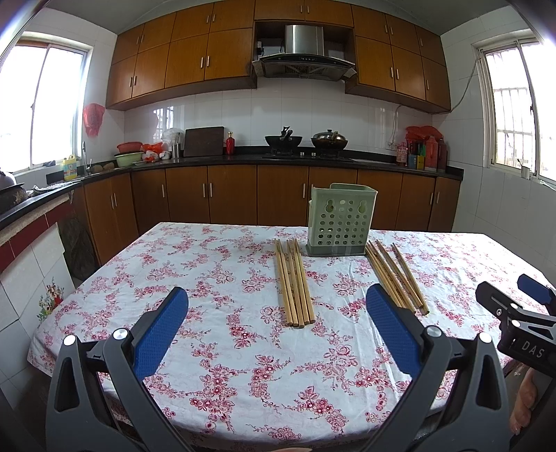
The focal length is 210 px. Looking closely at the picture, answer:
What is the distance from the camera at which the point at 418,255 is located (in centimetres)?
43.9

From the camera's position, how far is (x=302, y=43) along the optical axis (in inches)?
54.17

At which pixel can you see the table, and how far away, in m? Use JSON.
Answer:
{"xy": [174, 257], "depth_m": 0.403}

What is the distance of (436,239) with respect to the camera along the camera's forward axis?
1.748ft

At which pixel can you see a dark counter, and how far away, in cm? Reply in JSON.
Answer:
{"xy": [209, 162], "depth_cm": 152.0}

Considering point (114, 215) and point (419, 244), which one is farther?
point (114, 215)

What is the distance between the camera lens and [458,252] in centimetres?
44.4

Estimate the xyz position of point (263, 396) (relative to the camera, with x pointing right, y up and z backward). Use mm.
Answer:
(-13, -165, -159)

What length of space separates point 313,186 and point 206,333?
1446 millimetres

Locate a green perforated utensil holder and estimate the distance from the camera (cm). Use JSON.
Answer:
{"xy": [340, 220], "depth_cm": 41.3}

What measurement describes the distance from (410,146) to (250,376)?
2.395 metres

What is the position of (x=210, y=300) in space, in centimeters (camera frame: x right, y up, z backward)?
(-10.0, -11.1, -29.5)

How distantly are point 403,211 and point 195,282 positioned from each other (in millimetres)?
1783

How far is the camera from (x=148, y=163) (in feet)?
5.558

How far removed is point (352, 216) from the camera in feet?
1.349

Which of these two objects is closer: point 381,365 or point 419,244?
point 381,365

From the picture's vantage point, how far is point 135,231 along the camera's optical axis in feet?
5.512

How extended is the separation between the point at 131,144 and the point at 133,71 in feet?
2.639

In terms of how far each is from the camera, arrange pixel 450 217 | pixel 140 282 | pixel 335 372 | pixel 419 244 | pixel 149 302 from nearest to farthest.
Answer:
pixel 335 372
pixel 149 302
pixel 140 282
pixel 419 244
pixel 450 217

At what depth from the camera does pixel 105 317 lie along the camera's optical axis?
0.714 ft
